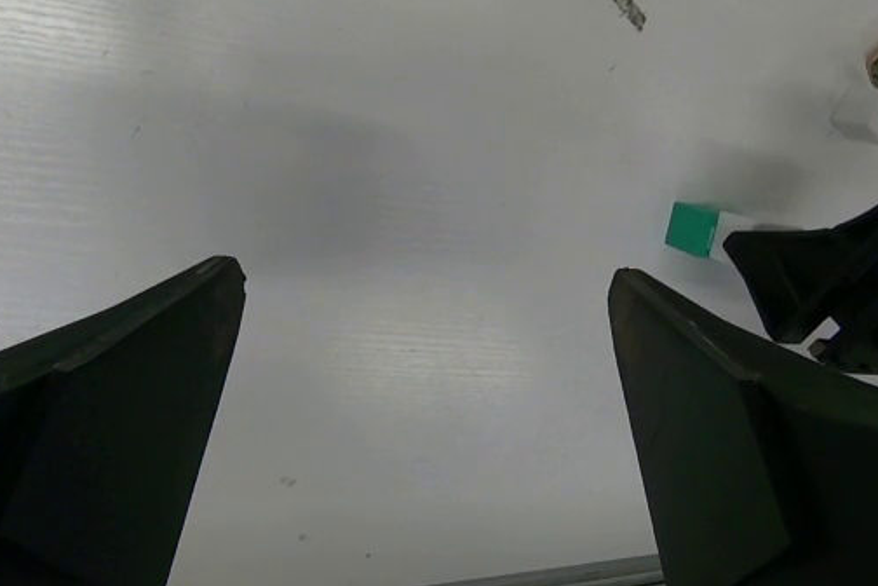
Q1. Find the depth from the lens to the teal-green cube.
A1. 17.3 in.

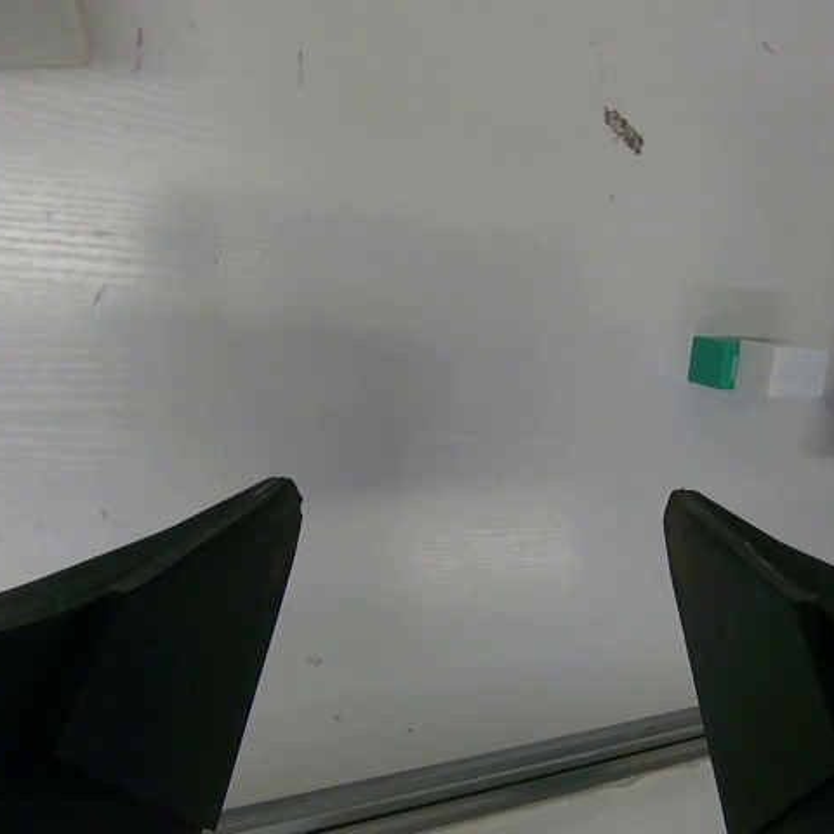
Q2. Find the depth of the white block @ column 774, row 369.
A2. 15.2 in.

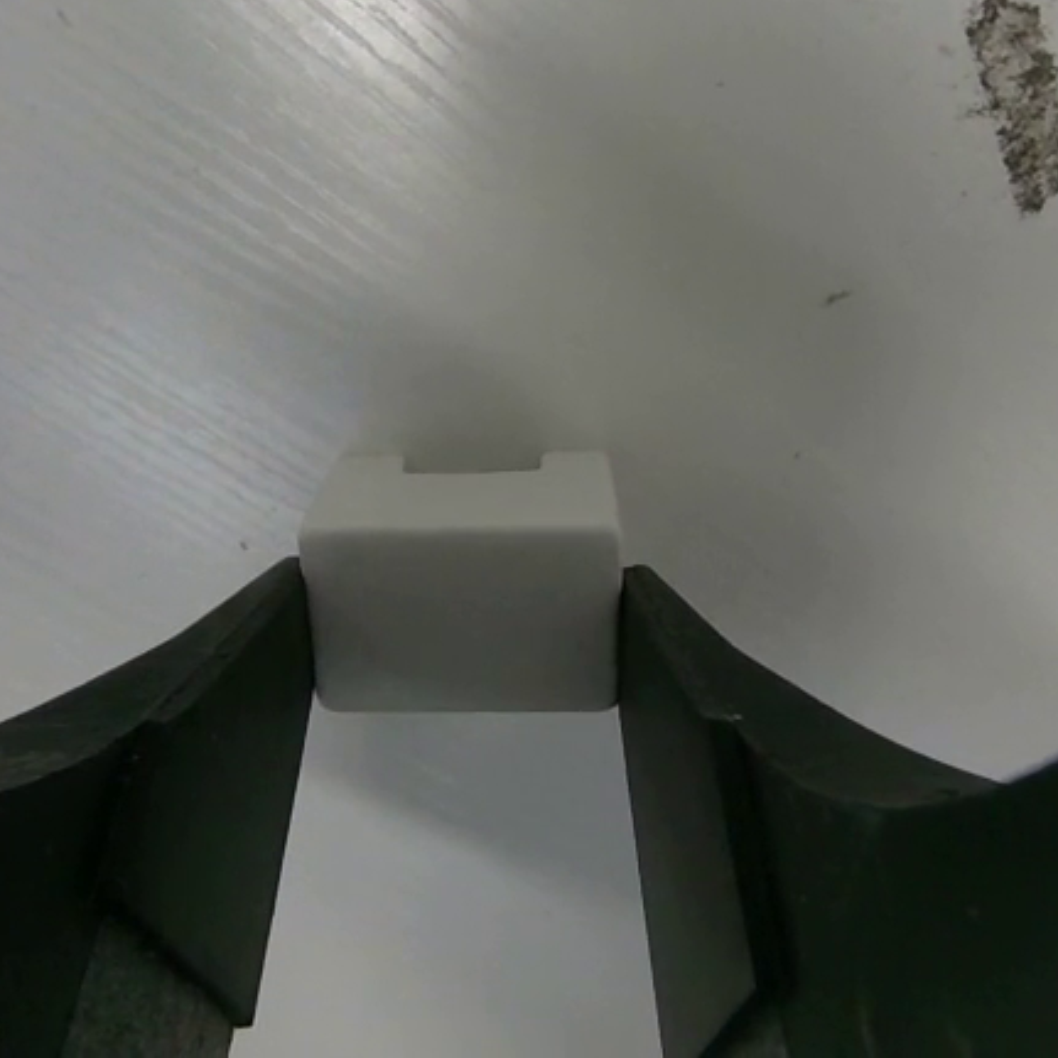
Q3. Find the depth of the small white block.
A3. 5.4 in.

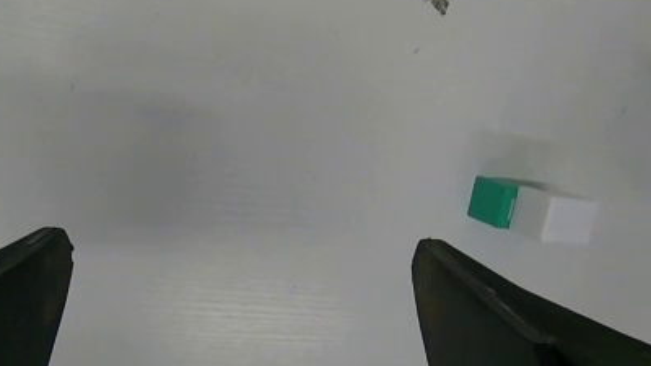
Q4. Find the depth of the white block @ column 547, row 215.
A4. 15.9 in.

